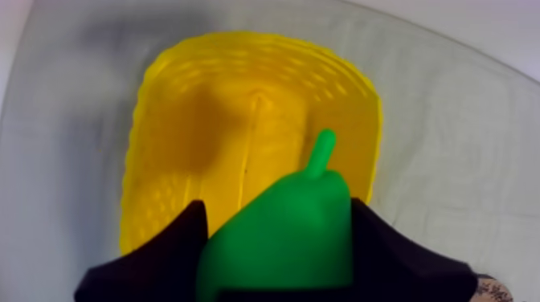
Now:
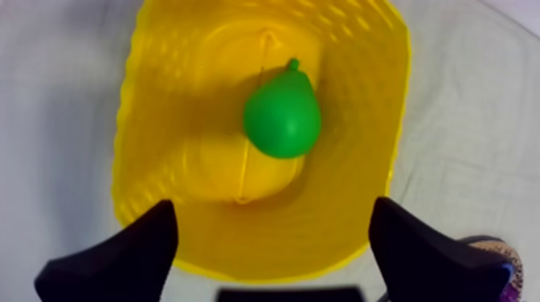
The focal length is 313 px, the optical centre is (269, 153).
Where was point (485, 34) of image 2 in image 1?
[470, 80]
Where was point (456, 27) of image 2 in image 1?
[440, 76]
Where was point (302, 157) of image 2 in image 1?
hidden
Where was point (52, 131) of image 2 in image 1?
[64, 174]
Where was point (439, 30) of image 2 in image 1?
[423, 81]
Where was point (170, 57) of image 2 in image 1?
[169, 120]
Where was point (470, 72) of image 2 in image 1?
[454, 119]
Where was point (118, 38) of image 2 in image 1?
[124, 94]
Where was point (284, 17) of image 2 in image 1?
[272, 79]
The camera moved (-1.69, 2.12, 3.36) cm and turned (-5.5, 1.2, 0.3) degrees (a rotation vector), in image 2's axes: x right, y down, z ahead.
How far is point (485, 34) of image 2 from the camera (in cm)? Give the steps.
In image 1: (470, 80)
Lens distortion: too large to triangulate
Estimated depth ≈ 31.9 cm
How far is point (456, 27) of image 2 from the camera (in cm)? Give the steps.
In image 1: (440, 76)
Lens distortion: too large to triangulate
Estimated depth ≈ 31.3 cm
